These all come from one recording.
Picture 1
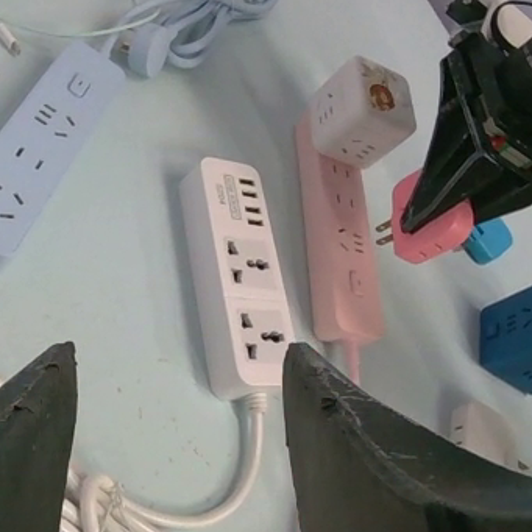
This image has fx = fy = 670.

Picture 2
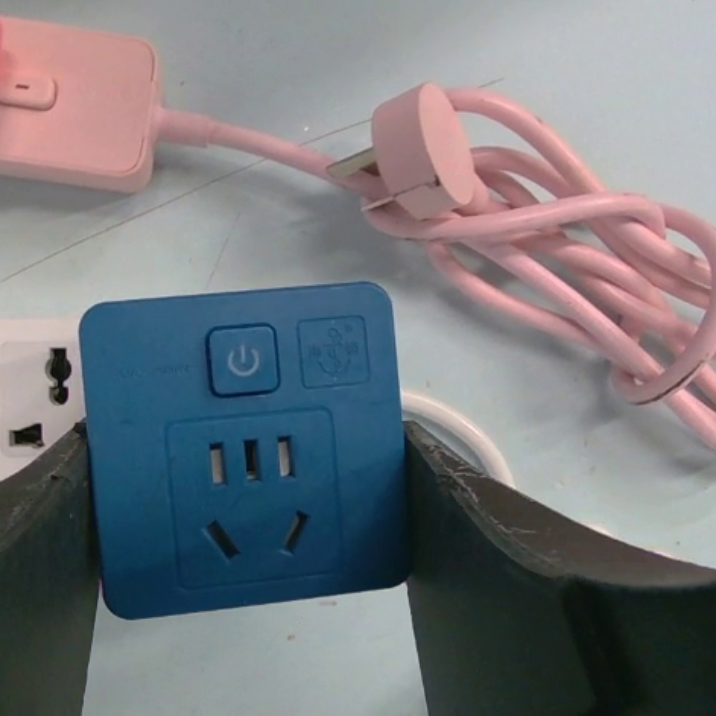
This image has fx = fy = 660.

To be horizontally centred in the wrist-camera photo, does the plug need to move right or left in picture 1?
left
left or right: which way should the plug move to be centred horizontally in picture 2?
right
